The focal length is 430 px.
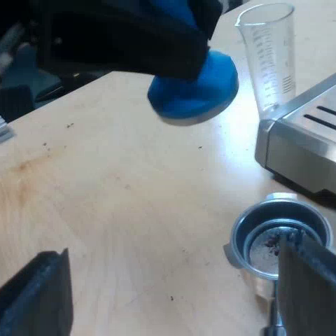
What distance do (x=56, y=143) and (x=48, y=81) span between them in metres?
0.86

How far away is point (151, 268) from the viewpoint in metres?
0.35

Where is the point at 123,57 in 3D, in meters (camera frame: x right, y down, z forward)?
(-0.021, -0.053, 0.208)

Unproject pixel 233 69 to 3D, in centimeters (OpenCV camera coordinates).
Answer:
(3.5, -5.3, 23.2)

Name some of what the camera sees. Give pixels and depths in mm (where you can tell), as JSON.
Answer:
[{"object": "holder", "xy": [280, 235]}, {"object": "counter", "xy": [114, 203], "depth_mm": 430}]

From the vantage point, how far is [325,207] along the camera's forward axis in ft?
1.17

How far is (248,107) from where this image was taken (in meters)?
0.51

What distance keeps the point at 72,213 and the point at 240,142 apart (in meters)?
0.19

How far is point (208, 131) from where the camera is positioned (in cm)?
49.0

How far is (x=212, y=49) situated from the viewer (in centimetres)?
67.0

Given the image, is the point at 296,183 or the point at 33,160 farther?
the point at 33,160

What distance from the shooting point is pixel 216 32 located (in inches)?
28.32

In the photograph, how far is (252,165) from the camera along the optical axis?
0.42 metres

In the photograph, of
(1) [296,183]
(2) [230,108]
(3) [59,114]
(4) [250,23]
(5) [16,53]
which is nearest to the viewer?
(5) [16,53]

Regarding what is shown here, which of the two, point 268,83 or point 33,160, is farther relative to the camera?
point 33,160

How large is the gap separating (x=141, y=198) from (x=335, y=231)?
18.2 cm

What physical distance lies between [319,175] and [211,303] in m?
0.13

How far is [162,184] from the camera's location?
43.5 centimetres
